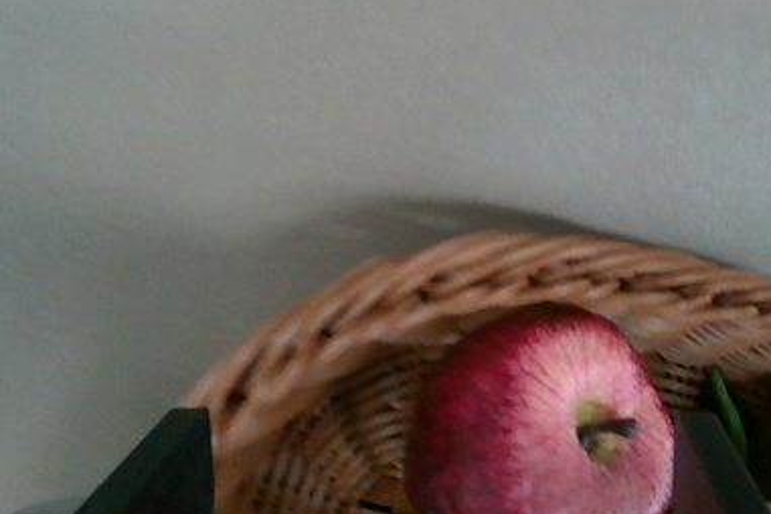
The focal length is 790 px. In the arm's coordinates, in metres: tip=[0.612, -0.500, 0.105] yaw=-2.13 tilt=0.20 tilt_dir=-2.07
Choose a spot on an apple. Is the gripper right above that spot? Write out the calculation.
Apple: pixel (537, 448)
Going straight down, the gripper lands at: (421, 388)
Offset right in the picture ≈ 0.026 m
Offset up in the picture ≈ -0.011 m
Picture right, in the arm's axes = (cos(yaw), sin(yaw)) = (cos(-2.13), sin(-2.13)) = (-0.531, -0.848)
Picture up, in the arm's axes = (-sin(yaw), cos(yaw)) = (0.848, -0.531)
Move = offset right × picture right + offset up × picture up = 0.026 × (-0.531, -0.848) + (-0.011) × (0.848, -0.531) = (-0.023, -0.016) m
New position = tip + move = (0.612, -0.500) + (-0.023, -0.016) = (0.589, -0.516) m
Distance to move = √((-0.023)² + (-0.016)²) = 0.028 m
Lined up (within 0.02 m)? 0.028 ≥ 0.02, so no
